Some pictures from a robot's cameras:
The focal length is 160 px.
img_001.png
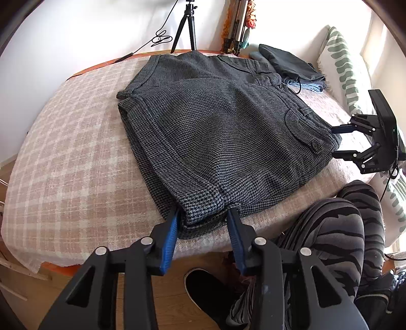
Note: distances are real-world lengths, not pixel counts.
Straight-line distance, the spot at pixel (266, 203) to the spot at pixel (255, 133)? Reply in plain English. ~0.107 meters
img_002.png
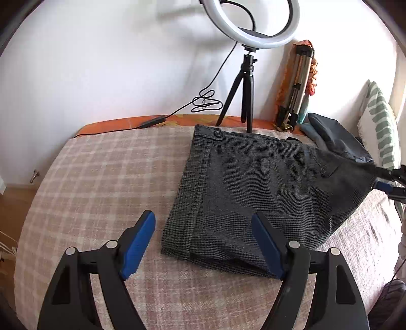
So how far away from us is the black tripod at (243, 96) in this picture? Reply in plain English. Its depth is about 0.361 meters.
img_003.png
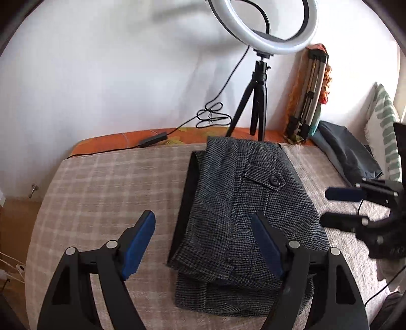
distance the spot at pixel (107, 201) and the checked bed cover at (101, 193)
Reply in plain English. Somewhere around 0.024 meters.
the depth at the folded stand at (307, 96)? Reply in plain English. It's 0.319 meters away.
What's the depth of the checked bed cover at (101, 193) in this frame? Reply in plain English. Maybe 0.229 meters.
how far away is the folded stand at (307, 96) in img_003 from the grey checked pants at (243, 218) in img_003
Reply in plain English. That's roughly 0.379 meters.
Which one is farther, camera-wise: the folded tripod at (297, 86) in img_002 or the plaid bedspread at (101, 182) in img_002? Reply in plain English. The folded tripod lies farther out.
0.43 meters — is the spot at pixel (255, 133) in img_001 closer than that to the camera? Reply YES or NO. YES.
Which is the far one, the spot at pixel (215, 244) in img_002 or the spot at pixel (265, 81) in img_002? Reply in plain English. Probably the spot at pixel (265, 81) in img_002.
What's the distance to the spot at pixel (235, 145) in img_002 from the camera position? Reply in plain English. 0.290 meters.
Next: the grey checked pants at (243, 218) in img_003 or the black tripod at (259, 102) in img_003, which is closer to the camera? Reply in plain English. The grey checked pants, by the look of it.
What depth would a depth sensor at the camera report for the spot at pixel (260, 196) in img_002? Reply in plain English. I'd say 0.217 meters.
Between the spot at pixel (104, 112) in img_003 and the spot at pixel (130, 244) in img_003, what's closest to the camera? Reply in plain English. The nearer one is the spot at pixel (130, 244) in img_003.
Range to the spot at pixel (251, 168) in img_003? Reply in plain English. Depth: 0.228 meters.
